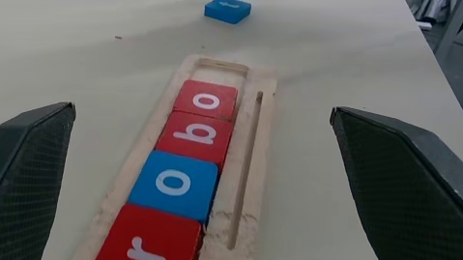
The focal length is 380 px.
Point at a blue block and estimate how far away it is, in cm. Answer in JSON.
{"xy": [176, 185], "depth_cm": 14.5}
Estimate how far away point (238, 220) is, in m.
0.14
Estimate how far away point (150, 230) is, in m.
0.13
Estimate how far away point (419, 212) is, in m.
0.07
